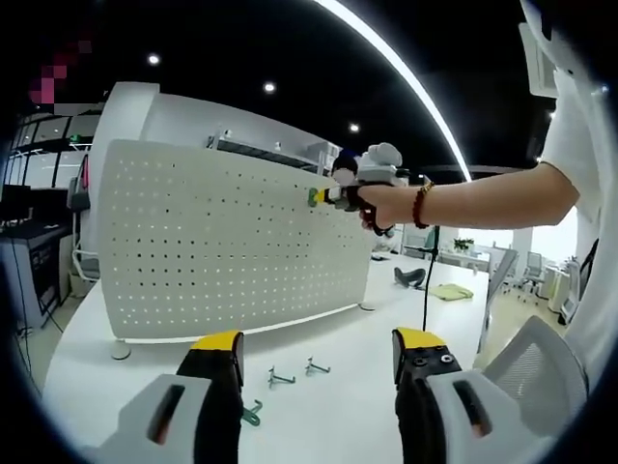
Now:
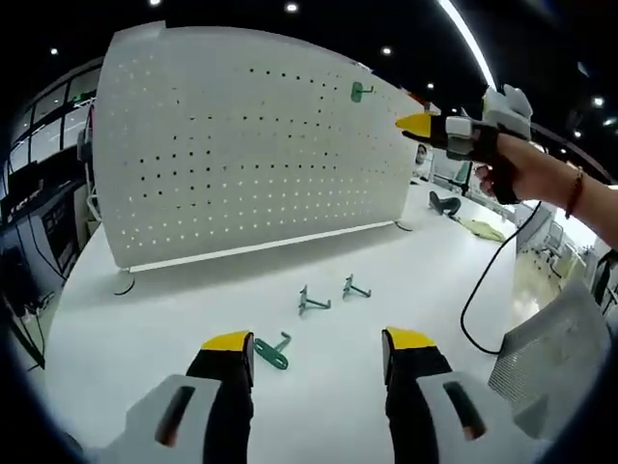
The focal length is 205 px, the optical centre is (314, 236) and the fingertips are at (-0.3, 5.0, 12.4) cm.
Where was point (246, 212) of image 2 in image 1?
[224, 295]
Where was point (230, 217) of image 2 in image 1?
[210, 297]
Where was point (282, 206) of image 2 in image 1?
[253, 290]
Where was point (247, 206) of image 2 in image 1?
[224, 290]
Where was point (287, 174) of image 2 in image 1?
[256, 264]
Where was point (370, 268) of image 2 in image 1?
[330, 349]
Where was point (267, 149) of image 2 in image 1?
[240, 242]
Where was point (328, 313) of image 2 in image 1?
[294, 387]
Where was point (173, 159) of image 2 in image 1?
[164, 243]
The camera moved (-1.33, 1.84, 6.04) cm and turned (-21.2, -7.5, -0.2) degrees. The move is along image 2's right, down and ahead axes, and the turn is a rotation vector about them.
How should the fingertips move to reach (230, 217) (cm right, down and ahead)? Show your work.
Match in image 1: (210, 297)
Lens distortion: too large to triangulate
Depth by eye ≈ 31.3 cm
Right of the camera ≈ -13.7 cm
Down from the camera ≈ -3.2 cm
From the fingertips = (right, down, depth) - fingertips = (-13.7, -3.2, 31.3) - (-0.3, 5.0, 12.4) = (-13.4, -8.2, 18.9) cm
Would the fingertips close on that exact spot? no
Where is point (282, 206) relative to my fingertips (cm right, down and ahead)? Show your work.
Match in image 1: (253, 290)
Lens distortion: too large to triangulate
Depth by eye ≈ 35.8 cm
Right of the camera ≈ -5.7 cm
Down from the camera ≈ -5.4 cm
From the fingertips = (right, down, depth) - fingertips = (-5.7, -5.4, 35.8) - (-0.3, 5.0, 12.4) = (-5.4, -10.4, 23.4) cm
Would the fingertips close on that exact spot? no
